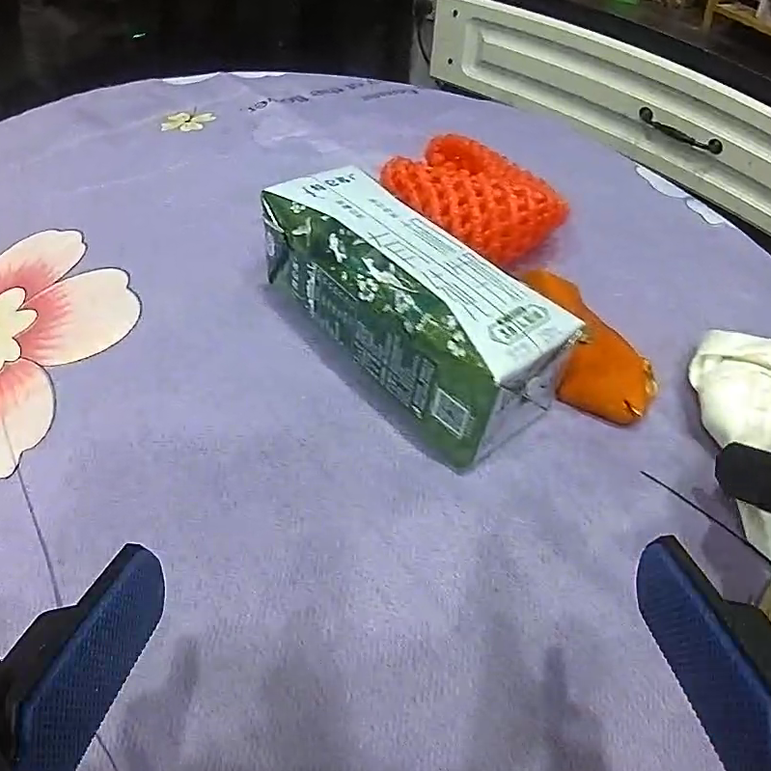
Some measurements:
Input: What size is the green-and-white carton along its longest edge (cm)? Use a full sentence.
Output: The longest visible dimension of the green-and-white carton is 11.8 cm.
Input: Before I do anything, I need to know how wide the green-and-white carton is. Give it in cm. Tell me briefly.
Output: The green-and-white carton is roughly 5.2 cm across.
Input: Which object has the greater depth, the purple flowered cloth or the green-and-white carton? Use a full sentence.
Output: In this photo, of the purple flowered cloth and the green-and-white carton, the more distant one is the green-and-white carton.
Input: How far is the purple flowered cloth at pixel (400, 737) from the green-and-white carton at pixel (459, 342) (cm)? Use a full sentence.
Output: The purple flowered cloth at pixel (400, 737) and the green-and-white carton at pixel (459, 342) sit about 10.7 cm from each other.
